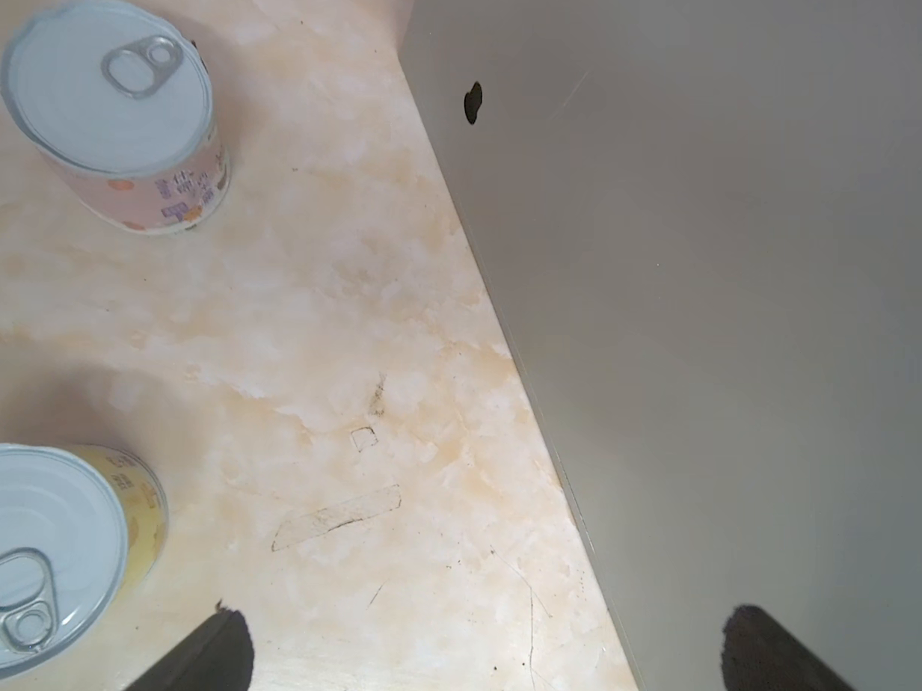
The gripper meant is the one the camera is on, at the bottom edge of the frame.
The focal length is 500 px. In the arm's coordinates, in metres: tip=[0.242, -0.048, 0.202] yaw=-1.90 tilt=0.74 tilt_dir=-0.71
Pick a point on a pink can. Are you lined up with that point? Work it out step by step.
Pink can: pixel (108, 94)
Spot straight below the gripper: (362, 531)
Gap right in the picture ≈ -0.120 m
Gap up in the picture ≈ 0.174 m
Picture right, in the arm's axes = (cos(yaw), sin(yaw)) = (cos(-1.90), sin(-1.90)) = (-0.323, -0.946)
Picture up, in the arm's axes = (-sin(yaw), cos(yaw)) = (0.946, -0.323)
Move = gap right · picture right + gap up · picture up = -0.120 · (-0.323, -0.946) + 0.174 · (0.946, -0.323) = (0.203, 0.057) m
New position = tip + move = (0.242, -0.048) + (0.203, 0.057) = (0.445, 0.009) m
Distance to move = √(0.203² + 0.057²) = 0.211 m
Lined up (within 0.02 m)? 0.211 ≥ 0.02, so no
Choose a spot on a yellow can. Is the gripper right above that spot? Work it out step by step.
Yellow can: pixel (147, 499)
Spot straight below the gripper: (362, 531)
Gap right in the picture ≈ -0.096 m
Gap up in the picture ≈ 0.019 m
Picture right, in the arm's axes = (cos(yaw), sin(yaw)) = (cos(-1.90), sin(-1.90)) = (-0.323, -0.946)
Picture up, in the arm's axes = (-sin(yaw), cos(yaw)) = (0.946, -0.323)
Move = gap right · picture right + gap up · picture up = -0.096 · (-0.323, -0.946) + 0.019 · (0.946, -0.323) = (0.049, 0.085) m
New position = tip + move = (0.242, -0.048) + (0.049, 0.085) = (0.291, 0.037) m
Distance to move = √(0.049² + 0.085²) = 0.098 m
Lined up (within 0.02 m)? 0.098 ≥ 0.02, so no
